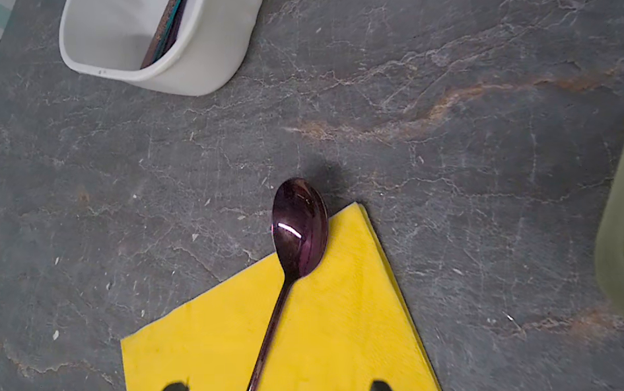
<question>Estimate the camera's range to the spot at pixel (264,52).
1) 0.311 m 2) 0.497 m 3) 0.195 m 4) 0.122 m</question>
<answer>1)</answer>
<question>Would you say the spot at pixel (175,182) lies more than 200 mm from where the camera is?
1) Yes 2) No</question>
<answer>1)</answer>
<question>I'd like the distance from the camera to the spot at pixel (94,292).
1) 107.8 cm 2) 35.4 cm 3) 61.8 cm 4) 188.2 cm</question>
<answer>2)</answer>
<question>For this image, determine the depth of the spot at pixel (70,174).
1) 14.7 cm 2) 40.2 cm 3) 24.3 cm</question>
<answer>2)</answer>
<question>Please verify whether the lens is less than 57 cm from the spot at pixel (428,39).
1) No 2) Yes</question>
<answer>2)</answer>
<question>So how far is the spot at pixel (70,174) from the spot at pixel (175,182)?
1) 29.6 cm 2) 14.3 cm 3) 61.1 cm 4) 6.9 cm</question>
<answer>2)</answer>
